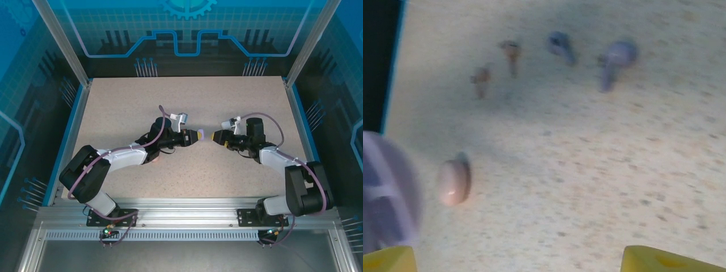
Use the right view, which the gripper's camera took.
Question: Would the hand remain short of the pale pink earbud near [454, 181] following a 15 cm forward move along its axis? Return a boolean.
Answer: True

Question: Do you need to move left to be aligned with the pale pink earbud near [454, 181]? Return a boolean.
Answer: True

